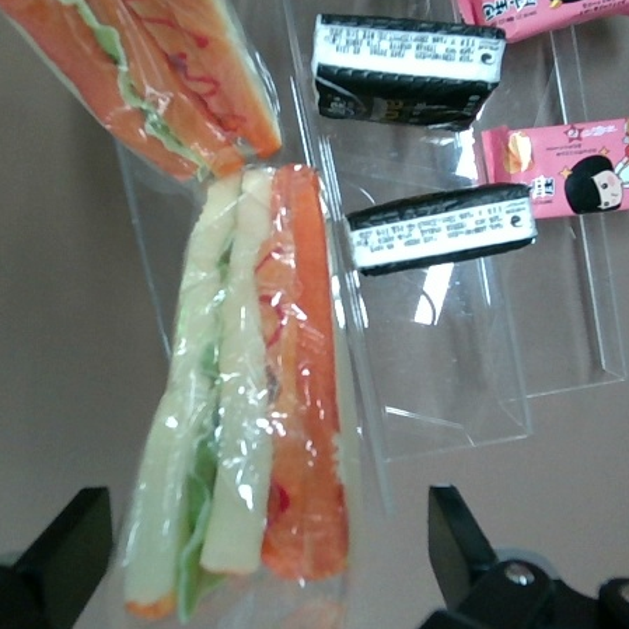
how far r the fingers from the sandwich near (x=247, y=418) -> Approx. 33mm
